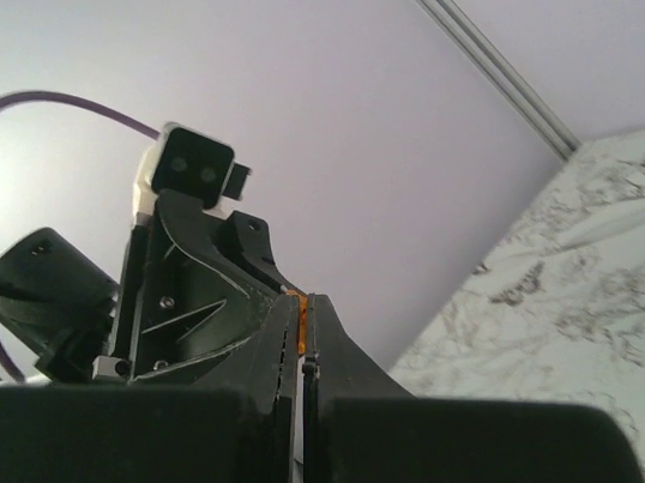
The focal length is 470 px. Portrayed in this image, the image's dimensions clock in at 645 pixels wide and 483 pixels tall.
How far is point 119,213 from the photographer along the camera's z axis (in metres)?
0.70

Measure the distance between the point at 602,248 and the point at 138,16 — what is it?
0.71 metres

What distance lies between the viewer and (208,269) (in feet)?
0.64

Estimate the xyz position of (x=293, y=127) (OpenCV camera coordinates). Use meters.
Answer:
(-0.047, -0.181, 0.751)

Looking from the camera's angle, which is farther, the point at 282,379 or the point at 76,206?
the point at 76,206

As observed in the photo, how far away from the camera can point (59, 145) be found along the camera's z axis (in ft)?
2.24

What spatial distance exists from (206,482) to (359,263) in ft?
2.48

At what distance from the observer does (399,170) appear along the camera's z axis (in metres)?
0.79

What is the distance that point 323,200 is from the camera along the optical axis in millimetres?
767

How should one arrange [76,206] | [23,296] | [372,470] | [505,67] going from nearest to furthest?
[372,470] → [23,296] → [76,206] → [505,67]

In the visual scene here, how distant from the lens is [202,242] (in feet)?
0.69

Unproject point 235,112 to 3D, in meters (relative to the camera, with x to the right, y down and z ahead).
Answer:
(-0.135, -0.201, 0.731)

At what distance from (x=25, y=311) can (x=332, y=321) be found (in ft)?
0.73

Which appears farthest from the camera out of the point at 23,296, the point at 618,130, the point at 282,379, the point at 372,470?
the point at 618,130

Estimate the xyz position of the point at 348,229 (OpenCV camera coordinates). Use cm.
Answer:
(4.2, -2.0, 77.7)

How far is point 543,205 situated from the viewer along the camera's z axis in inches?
30.31

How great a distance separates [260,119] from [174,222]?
553 mm

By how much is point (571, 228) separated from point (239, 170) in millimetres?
547

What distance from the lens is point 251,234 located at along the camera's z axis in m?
0.25

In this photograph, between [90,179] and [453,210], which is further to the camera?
[453,210]

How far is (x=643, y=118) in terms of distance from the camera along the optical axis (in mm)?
691

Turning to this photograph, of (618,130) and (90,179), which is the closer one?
(90,179)

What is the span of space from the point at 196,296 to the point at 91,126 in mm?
605
